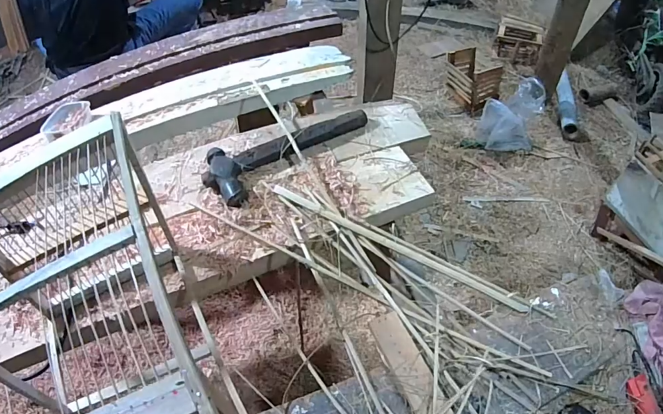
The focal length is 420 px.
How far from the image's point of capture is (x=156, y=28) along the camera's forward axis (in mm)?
1467

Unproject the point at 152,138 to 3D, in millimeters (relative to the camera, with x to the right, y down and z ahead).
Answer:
(-347, -138, 745)

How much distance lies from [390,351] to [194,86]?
62.9cm

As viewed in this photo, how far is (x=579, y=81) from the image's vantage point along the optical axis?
2.00 meters

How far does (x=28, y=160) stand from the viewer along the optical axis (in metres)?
0.34

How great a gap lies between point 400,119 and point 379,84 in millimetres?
659

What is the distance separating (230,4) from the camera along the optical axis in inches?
85.52

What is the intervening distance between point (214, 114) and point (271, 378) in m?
0.55

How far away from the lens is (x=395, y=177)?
61.9 cm

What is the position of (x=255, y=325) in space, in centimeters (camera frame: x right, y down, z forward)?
(-17.7, 26.9, 91.0)

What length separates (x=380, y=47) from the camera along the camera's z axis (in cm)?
117.4

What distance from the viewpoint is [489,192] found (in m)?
1.35

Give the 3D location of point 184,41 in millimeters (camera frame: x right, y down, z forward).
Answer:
(-343, -390, 866)

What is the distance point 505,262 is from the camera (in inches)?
44.84

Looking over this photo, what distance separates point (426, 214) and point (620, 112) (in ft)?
4.89

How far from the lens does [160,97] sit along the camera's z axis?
29.42 inches
